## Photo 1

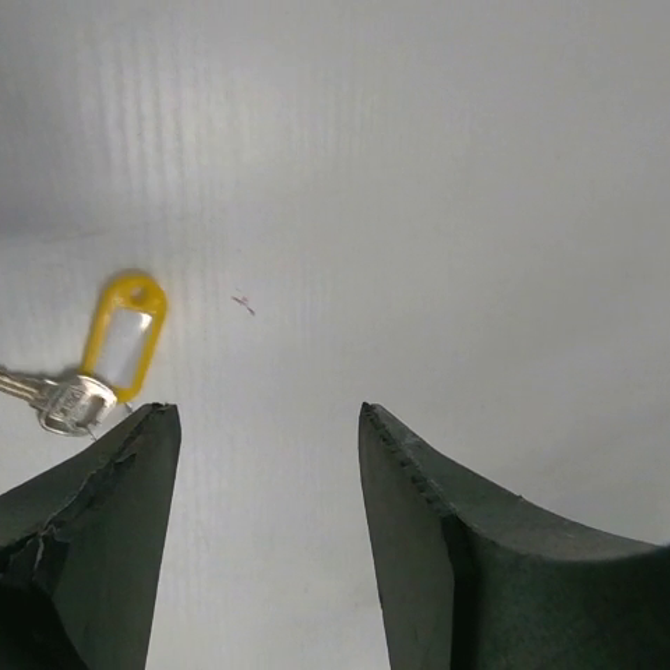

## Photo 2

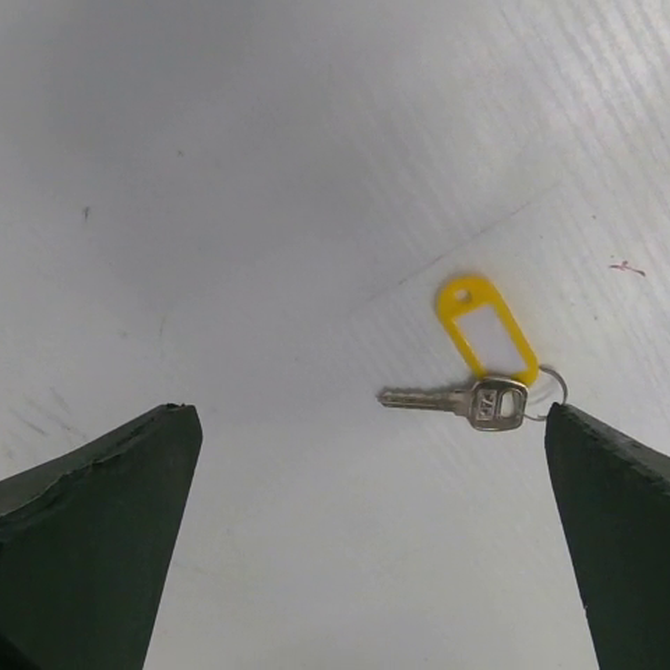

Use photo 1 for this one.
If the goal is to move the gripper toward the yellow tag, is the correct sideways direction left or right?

left

